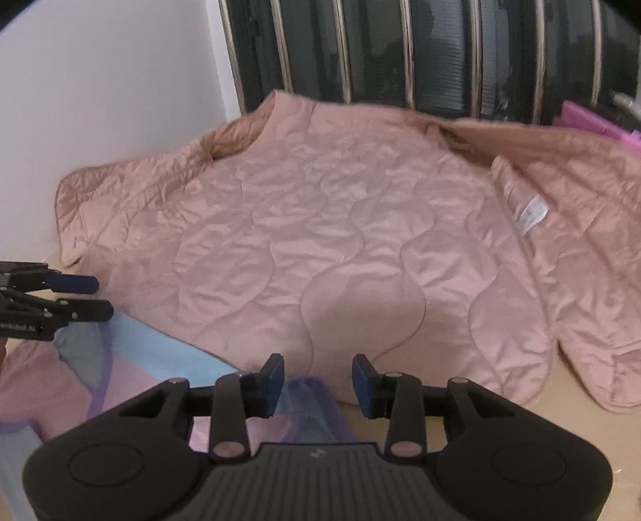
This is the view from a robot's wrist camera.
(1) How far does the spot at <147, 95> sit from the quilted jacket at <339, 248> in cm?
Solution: 61.6 cm
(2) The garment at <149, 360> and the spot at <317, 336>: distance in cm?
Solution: 12.9 cm
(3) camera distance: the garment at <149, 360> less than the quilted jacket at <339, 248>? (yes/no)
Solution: yes
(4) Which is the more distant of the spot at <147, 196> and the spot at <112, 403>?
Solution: the spot at <147, 196>
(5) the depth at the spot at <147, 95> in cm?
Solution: 53.1 cm
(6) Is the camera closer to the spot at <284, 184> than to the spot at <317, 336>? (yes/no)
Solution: no
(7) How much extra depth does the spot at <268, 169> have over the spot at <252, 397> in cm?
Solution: 35.1 cm
